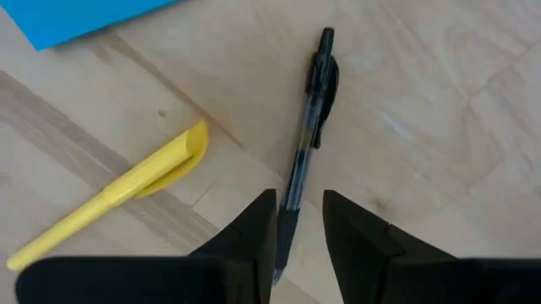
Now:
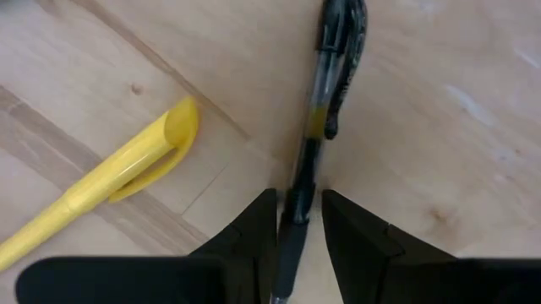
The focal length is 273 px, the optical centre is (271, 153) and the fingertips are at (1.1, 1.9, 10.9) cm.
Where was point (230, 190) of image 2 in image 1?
[231, 188]
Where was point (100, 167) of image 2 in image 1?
[132, 171]
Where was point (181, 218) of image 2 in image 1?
[191, 209]
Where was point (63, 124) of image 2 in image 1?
[103, 139]
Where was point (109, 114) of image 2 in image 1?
[139, 131]
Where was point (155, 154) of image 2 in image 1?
[177, 161]
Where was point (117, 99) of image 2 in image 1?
[147, 120]
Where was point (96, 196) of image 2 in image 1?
[128, 193]
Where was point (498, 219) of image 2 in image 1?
[419, 205]
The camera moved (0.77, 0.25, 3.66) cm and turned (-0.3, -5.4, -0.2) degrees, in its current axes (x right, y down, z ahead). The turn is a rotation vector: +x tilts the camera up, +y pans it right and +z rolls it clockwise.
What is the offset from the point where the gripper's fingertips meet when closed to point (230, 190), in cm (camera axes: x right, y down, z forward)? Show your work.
In image 1: (231, 188)
Lens distortion: small
With the camera's turn undone = (231, 188) rotated by (0.3, 5.4, 0.2) degrees = (257, 186)
Parallax in x = 257 − 230 = 27 px
Pixels from centre = 257 − 271 = -14 px
Depth = (focal length × move right − pixels from centre × move ahead) / parallax = (273 × 0.77 − (-14) × 3.66) / 27 = (210.21 − (-51.24)) / 27 = 261.45 / 27 = 9.7 cm
Right of the camera = (x − centre x) × depth / focal length = (230 − 271) × 9.7 / 273 = -1.5 cm
Down from the camera = (y − centre y) × depth / focal length = (190 − 153) × 9.7 / 273 = 1.3 cm
From the fingertips = (right, down, depth) − fingertips = (-1.5, 1.3, 9.7) − (1.1, 1.9, 10.9) = (-2.6, -0.6, -1.2) cm
Between the fingers? maybe
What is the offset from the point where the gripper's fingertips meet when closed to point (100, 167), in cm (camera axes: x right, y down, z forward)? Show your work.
In image 1: (132, 171)
Lens distortion: small
With the camera's turn undone = (132, 171) rotated by (0.3, 5.4, 0.2) degrees = (163, 168)
Parallax in x = 163 − 100 = 63 px
Pixels from centre = 163 − 271 = -108 px
Depth = (focal length × move right − pixels from centre × move ahead) / parallax = (273 × 0.77 − (-108) × 3.66) / 63 = (210.21 − (-395.28)) / 63 = 605.49 / 63 = 9.6 cm
Right of the camera = (x − centre x) × depth / focal length = (100 − 271) × 9.6 / 273 = -6.0 cm
Down from the camera = (y − centre y) × depth / focal length = (167 − 153) × 9.6 / 273 = 0.5 cm
From the fingertips = (right, down, depth) − fingertips = (-6.0, 0.5, 9.6) − (1.1, 1.9, 10.9) = (-7.1, -1.4, -1.3) cm
Between the fingers? no
